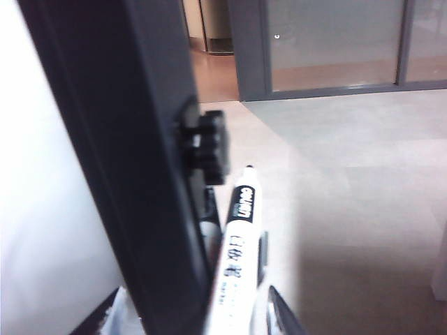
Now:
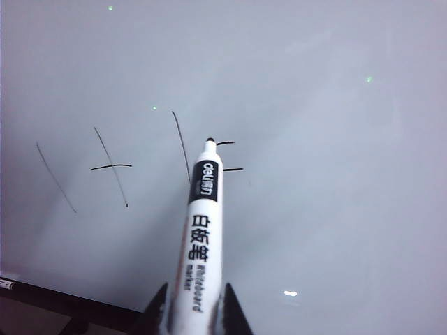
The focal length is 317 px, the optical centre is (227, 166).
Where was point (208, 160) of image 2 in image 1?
moved
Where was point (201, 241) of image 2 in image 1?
moved
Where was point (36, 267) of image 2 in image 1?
out of view
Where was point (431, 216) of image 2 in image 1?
out of view
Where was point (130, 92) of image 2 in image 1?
out of view
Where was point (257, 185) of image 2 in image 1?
out of view
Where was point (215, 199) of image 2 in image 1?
moved
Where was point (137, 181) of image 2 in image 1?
out of view
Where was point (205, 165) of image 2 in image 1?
moved
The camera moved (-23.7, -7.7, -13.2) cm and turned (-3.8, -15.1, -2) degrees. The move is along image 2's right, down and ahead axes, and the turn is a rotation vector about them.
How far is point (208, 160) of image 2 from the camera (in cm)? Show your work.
Same point in image 1: it moved, so can't triangulate
Depth by eye ~ 15.1 cm
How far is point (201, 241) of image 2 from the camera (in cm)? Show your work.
Same point in image 1: it moved, so can't triangulate
Depth by eye ~ 11.1 cm
